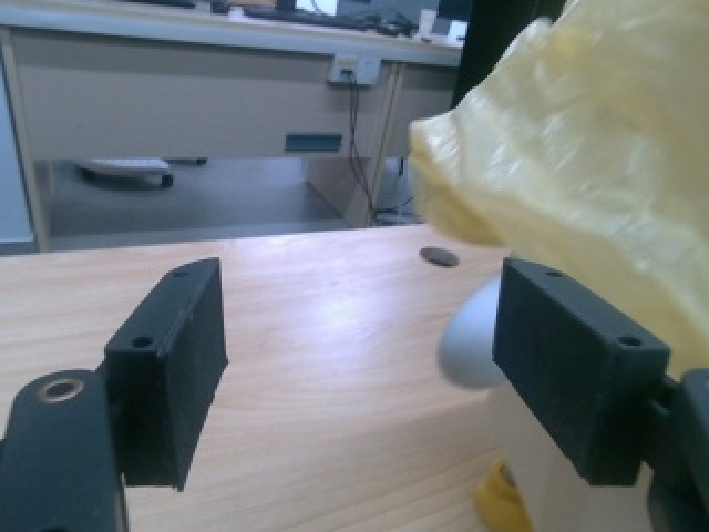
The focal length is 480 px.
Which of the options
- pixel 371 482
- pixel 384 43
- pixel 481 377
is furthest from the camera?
pixel 384 43

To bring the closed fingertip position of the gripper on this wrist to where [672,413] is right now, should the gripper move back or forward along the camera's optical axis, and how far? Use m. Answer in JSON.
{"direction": "back", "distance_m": 0.046}

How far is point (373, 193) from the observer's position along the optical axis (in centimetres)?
186.4

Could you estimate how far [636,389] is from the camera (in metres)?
0.073

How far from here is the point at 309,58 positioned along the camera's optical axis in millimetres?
1489

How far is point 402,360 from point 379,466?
4.43 inches

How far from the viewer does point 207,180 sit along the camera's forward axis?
211.6 centimetres

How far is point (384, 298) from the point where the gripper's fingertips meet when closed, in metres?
0.384

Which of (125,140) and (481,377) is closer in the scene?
(481,377)

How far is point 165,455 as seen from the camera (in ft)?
0.225

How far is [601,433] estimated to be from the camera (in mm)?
75

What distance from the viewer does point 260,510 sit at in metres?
0.275

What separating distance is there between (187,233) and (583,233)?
1.704 meters

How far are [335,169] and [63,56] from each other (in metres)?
1.098

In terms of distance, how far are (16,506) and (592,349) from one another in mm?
77

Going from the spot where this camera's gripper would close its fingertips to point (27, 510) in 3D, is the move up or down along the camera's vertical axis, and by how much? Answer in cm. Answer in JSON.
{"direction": "down", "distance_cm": 1.7}

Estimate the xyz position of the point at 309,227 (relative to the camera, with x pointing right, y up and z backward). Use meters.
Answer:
(-0.187, 0.157, -1.928)

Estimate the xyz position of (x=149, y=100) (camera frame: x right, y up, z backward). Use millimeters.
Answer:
(-599, 484, -1348)

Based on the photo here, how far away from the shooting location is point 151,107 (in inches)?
53.55

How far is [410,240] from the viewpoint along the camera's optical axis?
0.624 m

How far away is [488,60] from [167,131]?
0.983 metres

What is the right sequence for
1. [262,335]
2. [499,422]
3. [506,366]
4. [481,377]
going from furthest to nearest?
[262,335] → [499,422] → [481,377] → [506,366]

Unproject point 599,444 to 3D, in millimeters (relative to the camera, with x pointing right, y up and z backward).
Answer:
(37, -27, -76)

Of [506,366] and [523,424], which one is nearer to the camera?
[506,366]

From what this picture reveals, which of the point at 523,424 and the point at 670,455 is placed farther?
the point at 523,424

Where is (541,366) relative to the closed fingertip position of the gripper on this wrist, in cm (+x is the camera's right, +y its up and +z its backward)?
(3.3, -1.2, 2.3)
